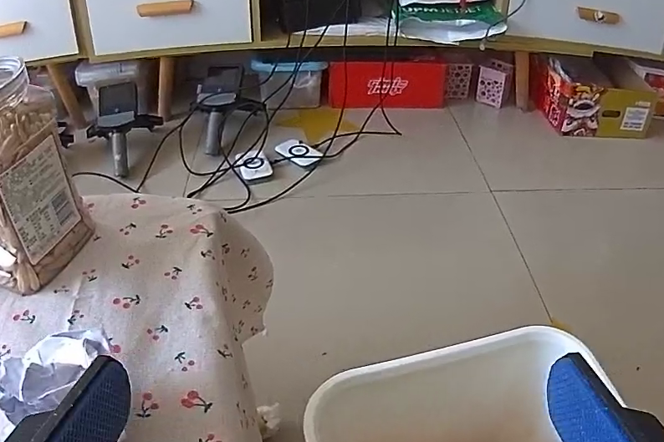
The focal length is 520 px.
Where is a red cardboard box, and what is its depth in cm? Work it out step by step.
Pixel: (385, 83)
Endpoints: (328, 84), (445, 84)
Apparent size = 445 - 328 = 117 px
Physical size ≈ 28.0 cm
Distance = focal length · physical size / apparent size = 520 · 28.0 / 117 = 124.4 cm
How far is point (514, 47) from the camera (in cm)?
108.9
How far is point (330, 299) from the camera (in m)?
0.756
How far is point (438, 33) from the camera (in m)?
1.034
